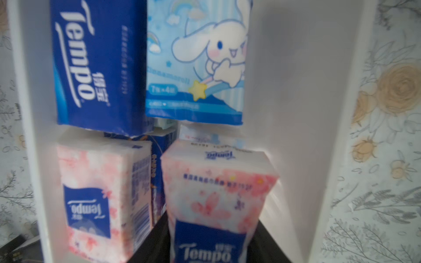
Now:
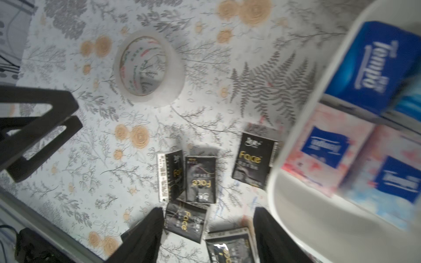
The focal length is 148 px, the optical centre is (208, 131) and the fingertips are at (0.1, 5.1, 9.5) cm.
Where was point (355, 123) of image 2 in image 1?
[101, 163]
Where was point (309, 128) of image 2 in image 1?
[62, 190]
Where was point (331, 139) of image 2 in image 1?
[87, 198]
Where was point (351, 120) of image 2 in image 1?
[96, 159]
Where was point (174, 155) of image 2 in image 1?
out of view
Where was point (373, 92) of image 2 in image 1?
[99, 103]
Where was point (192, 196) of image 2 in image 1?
out of view
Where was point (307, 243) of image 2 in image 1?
out of view
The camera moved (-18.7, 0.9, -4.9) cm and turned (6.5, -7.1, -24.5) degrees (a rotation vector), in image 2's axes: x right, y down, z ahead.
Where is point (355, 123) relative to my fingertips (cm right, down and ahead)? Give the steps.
Match in image 1: (101, 163)
Lens distortion: small
With the camera's turn undone = (101, 163) rotated by (-6.5, 7.1, 24.5) degrees = (119, 136)
Parallax in x = 119 - 355 = -236 px
Pixels from centre = 119 - 208 = -89 px
Depth = (focal length * move right - pixels from centre * move ahead) / parallax = (148 * (-18.7) - (-89) * (-4.9)) / (-236) = (-2767.6 - 436.1) / (-236) = -3203.7 / (-236) = 13.6 cm
Right of the camera = (x - centre x) * depth / focal length = (355 - 208) * 13.6 / 148 = 13.5 cm
Down from the camera = (y - centre y) * depth / focal length = (123 - 131) * 13.6 / 148 = -0.7 cm
Offset = (right, down, depth) - fingertips = (13.5, -0.7, 13.6) - (0.1, 5.1, 9.5) = (13.4, -5.8, 4.1) cm
If I closed now, would that point be between the fingertips? no
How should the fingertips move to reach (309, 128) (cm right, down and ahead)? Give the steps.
Match in image 1: (62, 190)
Lens distortion: small
With the camera's turn undone = (62, 190) rotated by (-6.5, 7.1, 24.5) degrees = (78, 144)
Parallax in x = 78 - 309 = -231 px
Pixels from centre = 78 - 208 = -130 px
Depth = (focal length * move right - pixels from centre * move ahead) / parallax = (148 * (-18.7) - (-130) * (-4.9)) / (-231) = (-2767.6 - 637) / (-231) = -3404.6 / (-231) = 14.7 cm
Right of the camera = (x - centre x) * depth / focal length = (309 - 208) * 14.7 / 148 = 10.0 cm
Down from the camera = (y - centre y) * depth / focal length = (128 - 131) * 14.7 / 148 = -0.3 cm
Offset = (right, down, depth) - fingertips = (10.0, -0.3, 14.7) - (0.1, 5.1, 9.5) = (9.9, -5.4, 5.2) cm
If I closed now, would that point be between the fingertips? no
